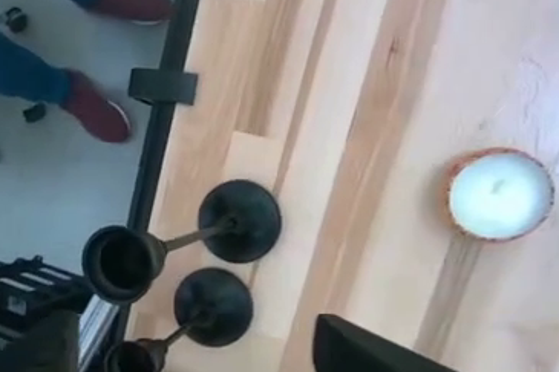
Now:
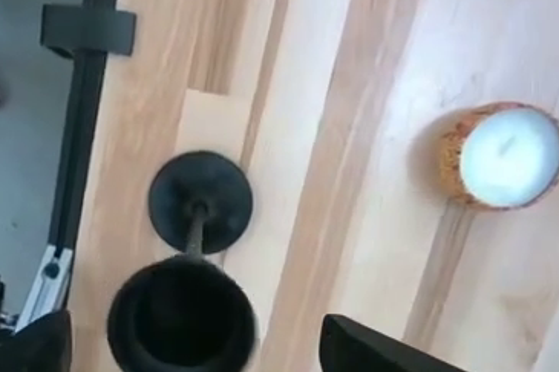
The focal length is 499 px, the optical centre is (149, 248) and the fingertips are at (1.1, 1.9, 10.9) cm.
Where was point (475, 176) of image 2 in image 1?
[465, 210]
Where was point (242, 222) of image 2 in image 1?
[271, 238]
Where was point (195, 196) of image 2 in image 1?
[230, 214]
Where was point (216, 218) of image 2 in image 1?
[243, 231]
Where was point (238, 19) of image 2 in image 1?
[276, 78]
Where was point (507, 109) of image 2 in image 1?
[495, 153]
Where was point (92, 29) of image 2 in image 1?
[165, 86]
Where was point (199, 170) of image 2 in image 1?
[238, 194]
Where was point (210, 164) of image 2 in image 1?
[248, 190]
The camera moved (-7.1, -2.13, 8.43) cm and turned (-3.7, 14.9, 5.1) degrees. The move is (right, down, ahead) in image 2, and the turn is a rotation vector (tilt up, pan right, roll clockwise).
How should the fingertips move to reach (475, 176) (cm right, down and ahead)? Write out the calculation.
Same point in image 1: (465, 210)
Lens distortion: small
Corrected for the turn = (465, 210) rotated by (3.7, -14.9, -5.1) degrees = (302, 164)
Shift in x = 302 − 475 = -173 px
Pixels from centre = 302 − 149 = 153 px
Depth = (focal length × move right − pixels from centre × move ahead) ÷ shift = (499 × (-7.1) − 153 × 8.43) ÷ (-173) = (-3542.9 − 1289.79) ÷ (-173) = -4832.69 ÷ (-173) = 27.9 cm
Right of the camera ≈ 18.4 cm
Down from the camera ≈ -4.1 cm
Offset = (right, down, depth) − fingertips = (18.4, -4.1, 27.9) − (1.1, 1.9, 10.9) = (17.3, -6.0, 17.0) cm
If I closed now, would that point be between the fingertips? no
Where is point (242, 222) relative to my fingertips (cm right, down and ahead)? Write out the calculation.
Same point in image 1: (271, 238)
Lens distortion: small
Corrected for the turn = (271, 238) rotated by (3.7, -14.9, -5.1) degrees = (136, 201)
Shift in x = 136 − 242 = -106 px
Pixels from centre = 136 − 149 = -13 px
Depth = (focal length × move right − pixels from centre × move ahead) ÷ shift = (499 × (-7.1) − (-13) × 8.43) ÷ (-106) = (-3542.9 − (-109.59)) ÷ (-106) = -3433.31 ÷ (-106) = 32.4 cm
Right of the camera = (x − centre x) × depth ÷ focal length = (242 − 149) × 32.4 ÷ 499 = 6.0 cm
Down from the camera = (y − centre y) × depth ÷ focal length = (222 − 248) × 32.4 ÷ 499 = -1.7 cm
Offset = (right, down, depth) − fingertips = (6.0, -1.7, 32.4) − (1.1, 1.9, 10.9) = (4.9, -3.6, 21.5) cm
If I closed now, would that point be between the fingertips? no
